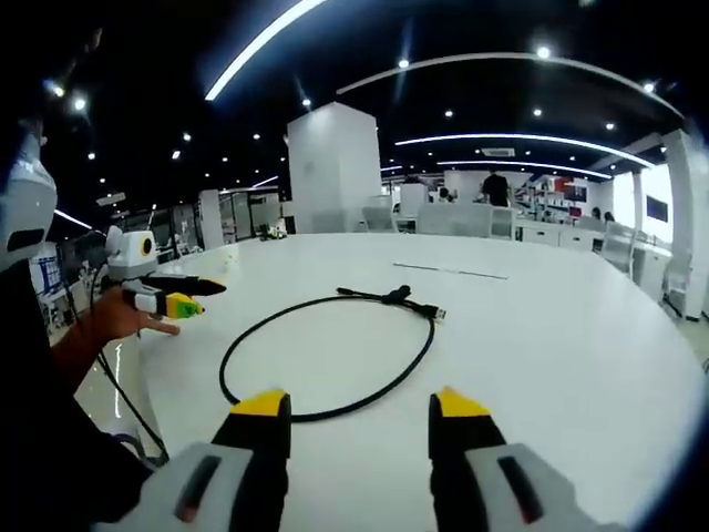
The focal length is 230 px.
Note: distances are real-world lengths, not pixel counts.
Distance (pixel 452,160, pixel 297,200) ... 4.39m
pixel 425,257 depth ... 0.65m
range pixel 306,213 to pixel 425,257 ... 2.93m
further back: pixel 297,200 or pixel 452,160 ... pixel 452,160
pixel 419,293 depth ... 0.40m
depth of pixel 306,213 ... 3.27m
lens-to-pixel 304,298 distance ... 0.42m
